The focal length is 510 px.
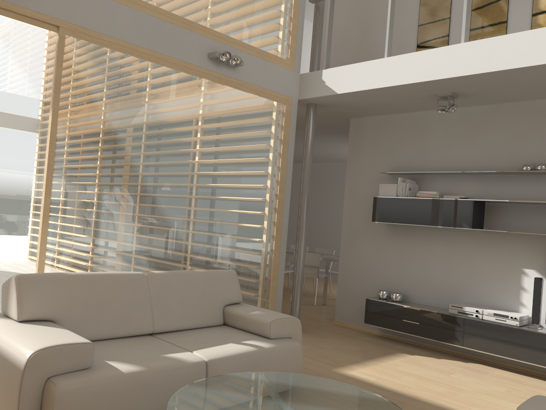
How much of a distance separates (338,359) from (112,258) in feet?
7.60

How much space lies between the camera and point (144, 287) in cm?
357

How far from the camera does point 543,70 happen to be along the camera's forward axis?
4.21 meters

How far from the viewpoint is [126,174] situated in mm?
4379

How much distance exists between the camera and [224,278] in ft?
13.5

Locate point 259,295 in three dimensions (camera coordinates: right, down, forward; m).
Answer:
(-0.15, 1.00, 5.59)

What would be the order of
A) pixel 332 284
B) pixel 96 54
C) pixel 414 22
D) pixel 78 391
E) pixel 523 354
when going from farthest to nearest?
pixel 332 284, pixel 414 22, pixel 523 354, pixel 96 54, pixel 78 391

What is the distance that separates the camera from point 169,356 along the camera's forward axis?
3.06 metres

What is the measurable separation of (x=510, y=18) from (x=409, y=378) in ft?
12.6

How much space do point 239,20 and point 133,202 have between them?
2.21 metres

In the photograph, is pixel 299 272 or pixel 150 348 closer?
pixel 150 348

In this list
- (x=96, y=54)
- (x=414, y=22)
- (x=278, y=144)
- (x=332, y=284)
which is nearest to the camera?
(x=96, y=54)

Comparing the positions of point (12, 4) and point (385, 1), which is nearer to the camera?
point (12, 4)

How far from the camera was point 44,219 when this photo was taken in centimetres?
389

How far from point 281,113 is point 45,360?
3.87 m

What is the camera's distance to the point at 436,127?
586cm

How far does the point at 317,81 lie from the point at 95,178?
9.02 feet

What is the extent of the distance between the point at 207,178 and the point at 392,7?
8.42 feet

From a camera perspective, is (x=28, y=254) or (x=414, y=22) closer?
(x=28, y=254)

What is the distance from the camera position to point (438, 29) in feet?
19.5

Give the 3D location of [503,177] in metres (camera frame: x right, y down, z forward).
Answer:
(2.40, -0.29, 5.29)

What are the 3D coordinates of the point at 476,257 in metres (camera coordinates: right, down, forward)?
(2.17, 0.56, 5.43)

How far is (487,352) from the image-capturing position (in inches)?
196
